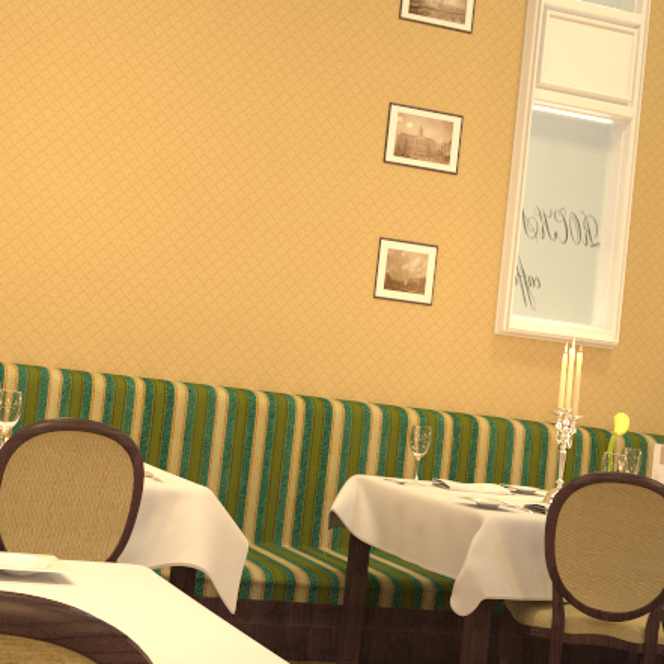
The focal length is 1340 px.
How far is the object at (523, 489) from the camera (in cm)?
543.3
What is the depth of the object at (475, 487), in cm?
526.0
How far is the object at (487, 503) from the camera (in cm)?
460.7
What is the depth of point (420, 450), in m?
5.207
